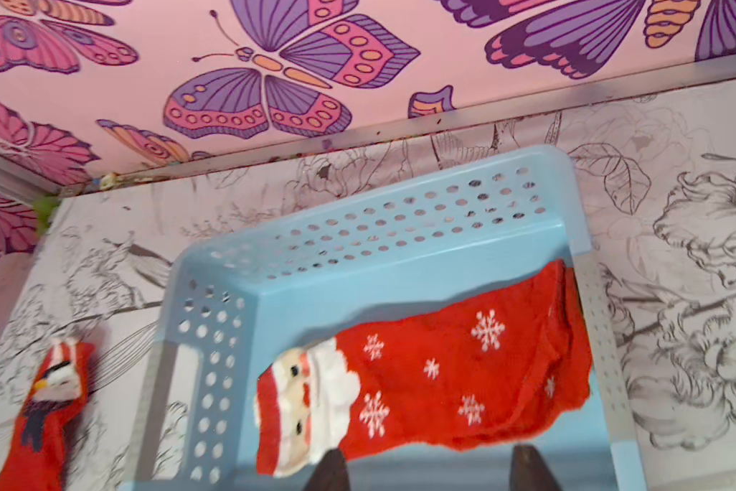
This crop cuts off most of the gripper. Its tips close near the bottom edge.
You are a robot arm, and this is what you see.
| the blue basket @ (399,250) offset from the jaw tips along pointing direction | 25.1 cm |
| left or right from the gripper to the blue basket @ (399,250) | Left |
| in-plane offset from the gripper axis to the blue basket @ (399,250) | Left 2.4 cm; down 10.6 cm |
